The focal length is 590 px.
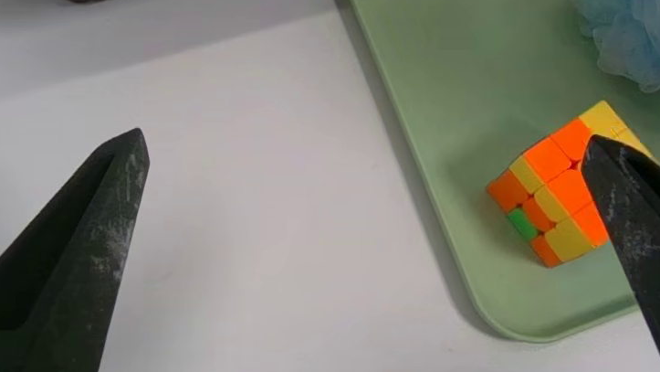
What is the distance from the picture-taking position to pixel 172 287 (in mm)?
310

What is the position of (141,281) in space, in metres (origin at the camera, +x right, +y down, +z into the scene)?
(-0.100, 0.050, 0.310)

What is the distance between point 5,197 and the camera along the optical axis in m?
0.320

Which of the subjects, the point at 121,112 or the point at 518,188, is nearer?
the point at 518,188

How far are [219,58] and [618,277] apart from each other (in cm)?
25.8

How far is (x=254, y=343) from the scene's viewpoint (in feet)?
0.999

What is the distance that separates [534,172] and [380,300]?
10.3 cm

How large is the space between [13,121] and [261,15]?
15.9 centimetres

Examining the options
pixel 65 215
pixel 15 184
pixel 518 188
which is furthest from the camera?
pixel 15 184

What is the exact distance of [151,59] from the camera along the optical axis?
0.350 m

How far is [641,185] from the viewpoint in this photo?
0.105 m

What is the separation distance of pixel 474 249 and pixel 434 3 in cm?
15.8

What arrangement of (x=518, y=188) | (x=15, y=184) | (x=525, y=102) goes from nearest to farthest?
(x=518, y=188) → (x=15, y=184) → (x=525, y=102)

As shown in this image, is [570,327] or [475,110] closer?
[570,327]

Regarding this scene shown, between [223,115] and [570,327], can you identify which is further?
[223,115]

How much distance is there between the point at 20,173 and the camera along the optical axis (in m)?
0.324

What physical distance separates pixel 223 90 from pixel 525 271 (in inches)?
7.85

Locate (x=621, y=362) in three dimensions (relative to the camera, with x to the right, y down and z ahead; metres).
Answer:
(0.152, 0.092, 0.312)

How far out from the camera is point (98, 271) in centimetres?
9.5

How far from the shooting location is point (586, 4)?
0.349m

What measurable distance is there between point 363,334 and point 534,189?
0.372 feet

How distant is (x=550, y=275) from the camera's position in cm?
32.2

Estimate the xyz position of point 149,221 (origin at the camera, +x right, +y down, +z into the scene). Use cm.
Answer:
(-9.9, 1.9, 32.0)
